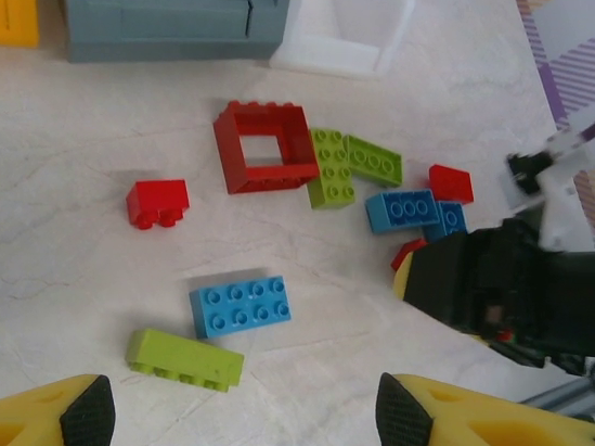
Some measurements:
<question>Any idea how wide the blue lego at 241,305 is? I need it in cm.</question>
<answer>3.1</answer>
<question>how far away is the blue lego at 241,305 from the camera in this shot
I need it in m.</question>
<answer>0.279</answer>
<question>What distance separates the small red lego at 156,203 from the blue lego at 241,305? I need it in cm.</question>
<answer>8.5</answer>
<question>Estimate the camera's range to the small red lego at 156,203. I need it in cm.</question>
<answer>25.8</answer>
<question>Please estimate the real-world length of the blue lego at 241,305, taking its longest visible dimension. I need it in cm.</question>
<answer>6.6</answer>
